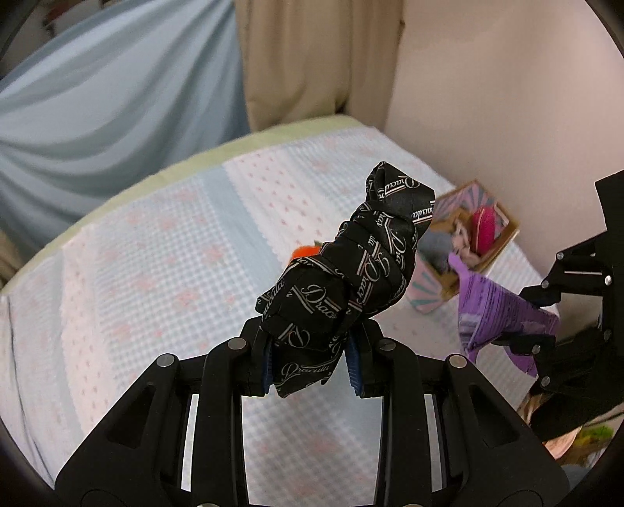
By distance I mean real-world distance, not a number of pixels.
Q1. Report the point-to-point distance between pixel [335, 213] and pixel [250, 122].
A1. The distance is about 49.1cm.

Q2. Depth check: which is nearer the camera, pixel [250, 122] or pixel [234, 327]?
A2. Looks like pixel [234, 327].

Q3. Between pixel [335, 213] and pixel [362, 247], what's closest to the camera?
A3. Pixel [362, 247] is closer.

